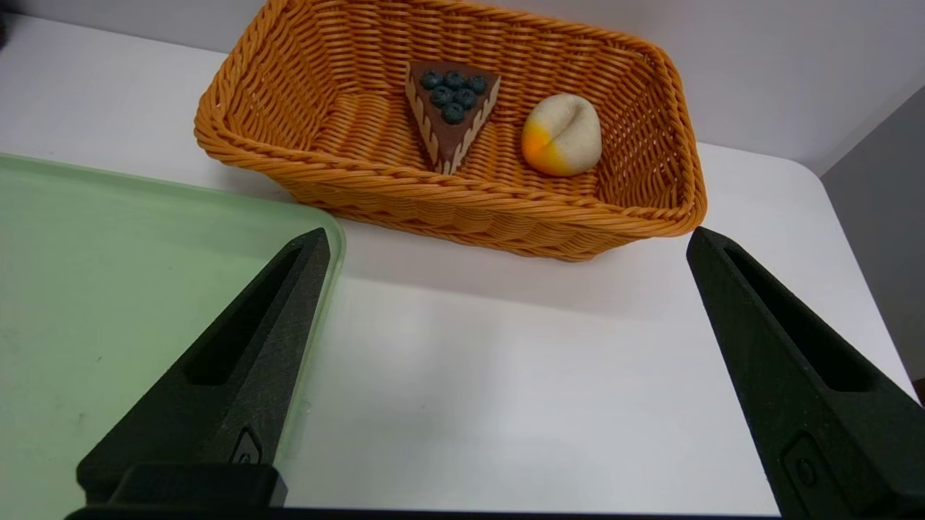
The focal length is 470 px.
Input: distance camera the orange basket
Measure in mm.
Output: The camera's distance to the orange basket comes out to 254mm.
Input: Any idea how wide the cream bun is? Measure in mm.
Output: The span of the cream bun from edge to edge is 60mm.
Input: How far away does the cake wedge sit from the point where this was shot? Measure in mm.
Output: From the viewpoint of this photo, the cake wedge is 327mm away.
